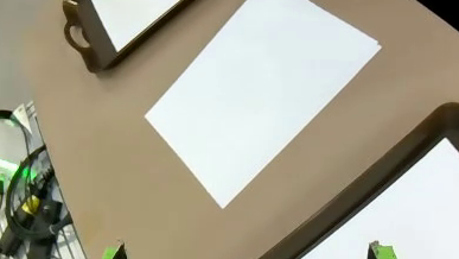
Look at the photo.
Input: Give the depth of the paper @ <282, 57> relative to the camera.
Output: 59 cm
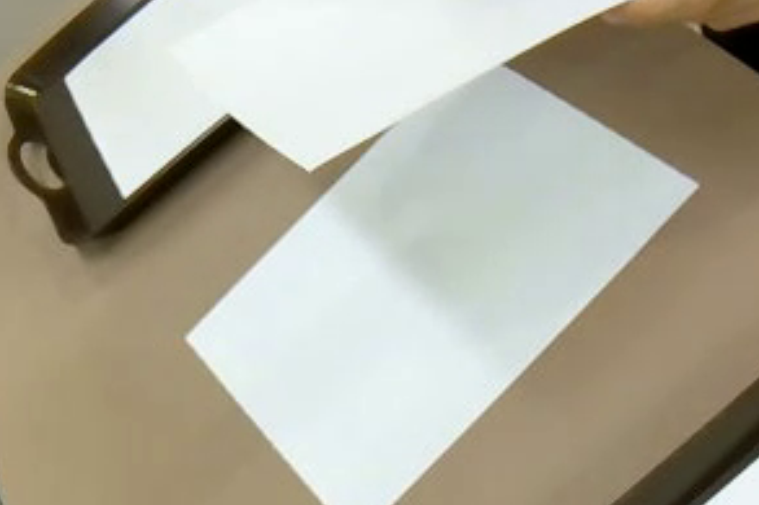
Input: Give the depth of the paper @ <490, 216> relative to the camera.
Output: 59 cm
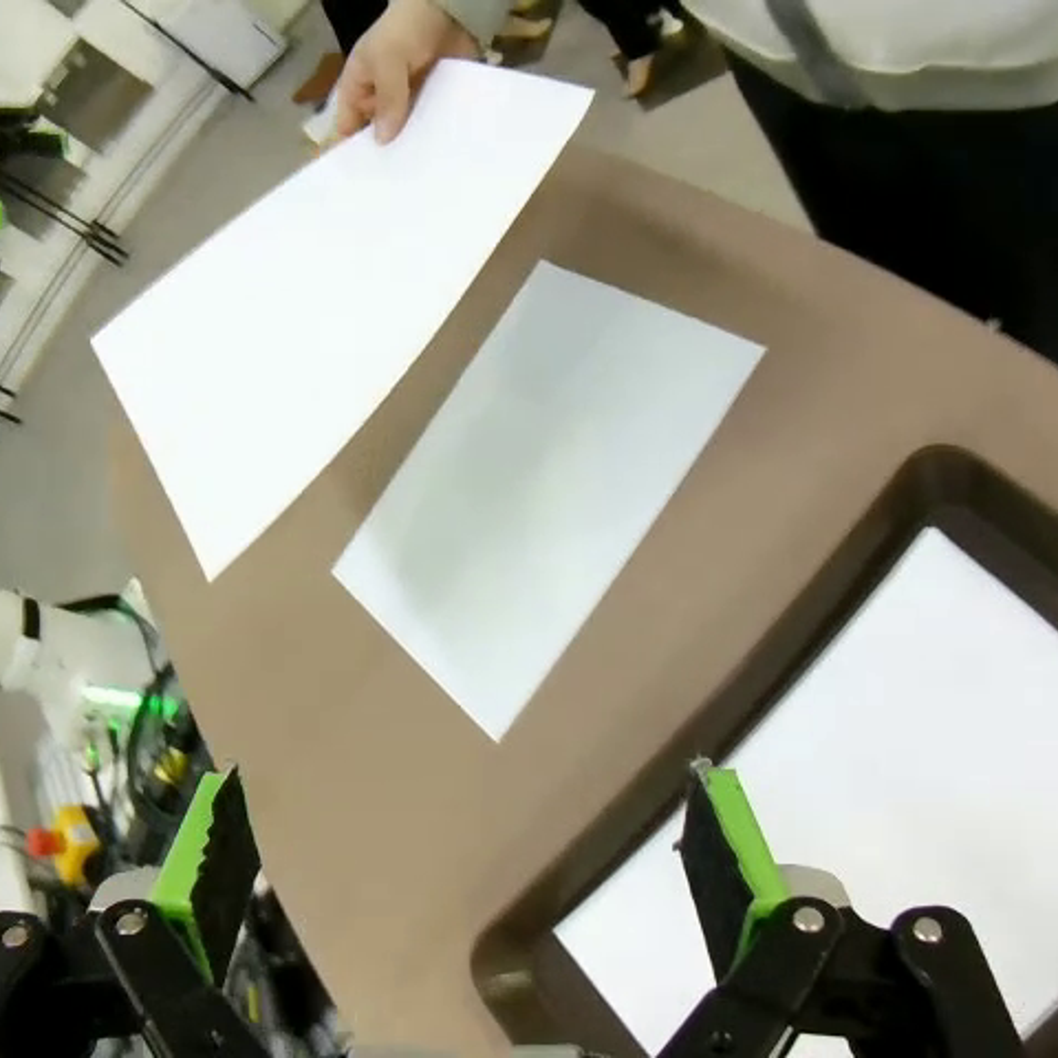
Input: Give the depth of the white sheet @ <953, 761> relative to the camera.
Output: 32 cm
